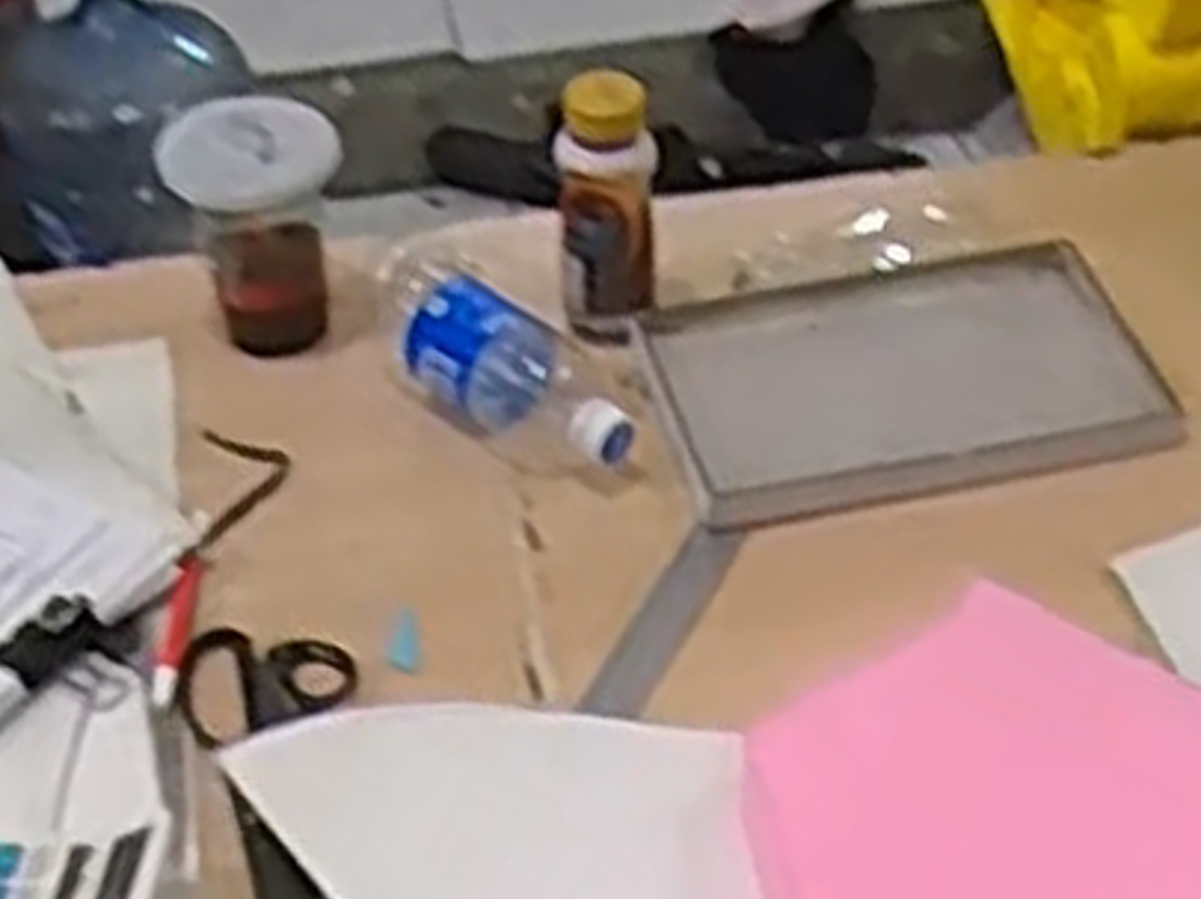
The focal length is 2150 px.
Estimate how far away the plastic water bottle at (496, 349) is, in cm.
111.5
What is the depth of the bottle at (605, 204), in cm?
113.9
